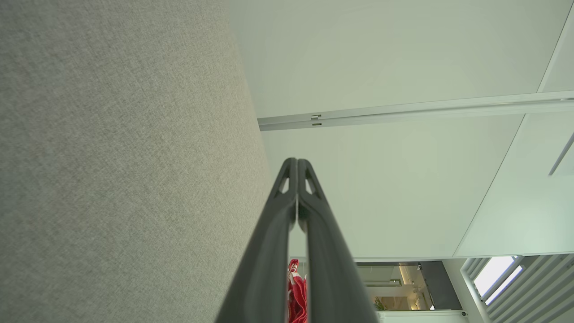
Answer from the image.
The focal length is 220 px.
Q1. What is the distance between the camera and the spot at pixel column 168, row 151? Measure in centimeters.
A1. 18.5cm.

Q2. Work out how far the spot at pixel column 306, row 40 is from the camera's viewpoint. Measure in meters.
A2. 0.634m.

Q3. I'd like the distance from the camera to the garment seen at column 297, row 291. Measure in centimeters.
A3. 51.7cm.

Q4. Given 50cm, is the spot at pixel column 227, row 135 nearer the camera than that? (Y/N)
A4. Y.

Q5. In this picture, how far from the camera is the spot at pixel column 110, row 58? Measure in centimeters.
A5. 13.6cm.

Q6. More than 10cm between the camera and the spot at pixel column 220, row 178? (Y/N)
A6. Y.

